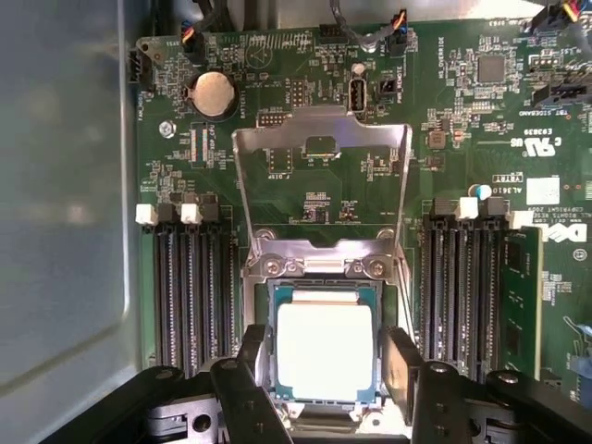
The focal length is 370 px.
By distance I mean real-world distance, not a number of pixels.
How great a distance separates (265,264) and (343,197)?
1.81 inches

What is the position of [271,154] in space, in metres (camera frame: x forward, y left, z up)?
(0.168, 0.012, 0.033)

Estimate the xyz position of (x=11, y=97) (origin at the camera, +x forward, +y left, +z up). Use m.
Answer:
(0.108, 0.085, 0.039)

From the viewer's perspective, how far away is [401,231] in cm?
16.3

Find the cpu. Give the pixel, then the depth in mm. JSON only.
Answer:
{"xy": [326, 351], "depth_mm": 161}

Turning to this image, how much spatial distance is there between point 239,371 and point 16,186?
0.088 m

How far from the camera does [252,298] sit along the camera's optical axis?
0.550ft

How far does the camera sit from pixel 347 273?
0.527 ft

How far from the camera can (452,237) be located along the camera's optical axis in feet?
0.515

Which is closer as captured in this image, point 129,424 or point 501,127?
point 129,424

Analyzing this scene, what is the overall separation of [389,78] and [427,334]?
0.375 ft

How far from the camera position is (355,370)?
0.526 ft

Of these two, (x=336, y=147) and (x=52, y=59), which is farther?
(x=336, y=147)

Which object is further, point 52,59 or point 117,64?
point 117,64

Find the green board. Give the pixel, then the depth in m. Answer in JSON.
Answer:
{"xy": [444, 93], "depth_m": 0.159}

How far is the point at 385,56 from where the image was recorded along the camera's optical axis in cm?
16.0

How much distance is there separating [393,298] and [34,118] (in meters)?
0.151

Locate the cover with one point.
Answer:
(297, 132)

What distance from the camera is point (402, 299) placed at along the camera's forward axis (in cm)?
16.2

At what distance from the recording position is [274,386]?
6.58 inches
